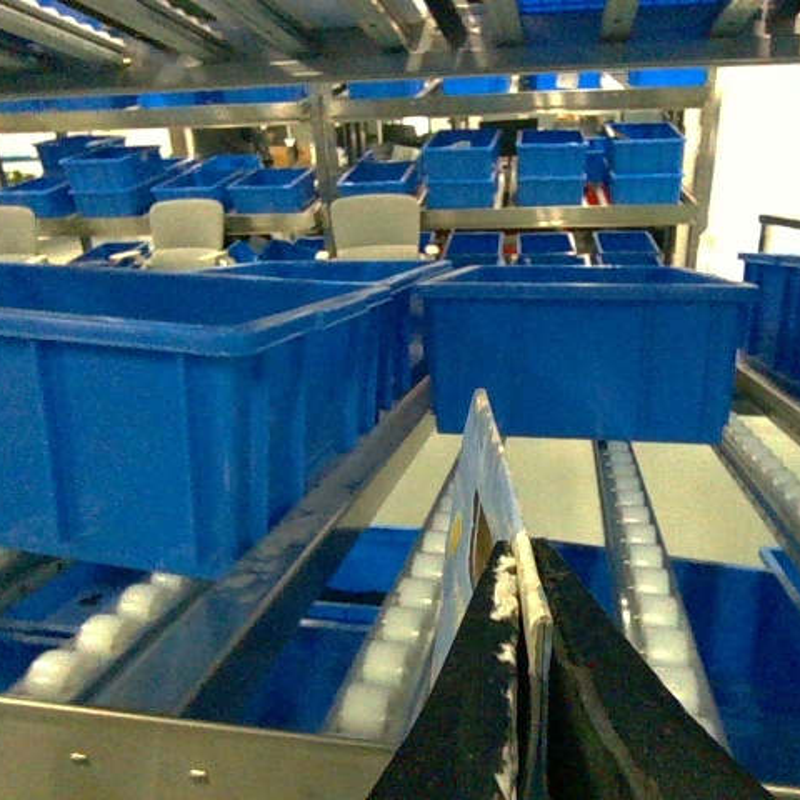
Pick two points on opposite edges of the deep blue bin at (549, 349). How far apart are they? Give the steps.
Physical span ≈ 32.7 cm
Endpoints: (427, 346), (733, 356)
Span in pixels = √((733 − 427)² + (356 − 346)²) = 306 px
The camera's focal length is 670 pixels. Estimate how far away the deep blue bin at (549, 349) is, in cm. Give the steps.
Depth = focal length × physical span ÷ span in pixels = 670 × 32.7 ÷ 306 = 71.6 cm
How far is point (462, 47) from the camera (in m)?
0.962
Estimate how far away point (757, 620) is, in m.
0.880
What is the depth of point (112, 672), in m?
0.345
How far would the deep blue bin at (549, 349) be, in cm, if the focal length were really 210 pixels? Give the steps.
Depth = focal length × physical span ÷ span in pixels = 210 × 32.7 ÷ 306 = 22.4 cm
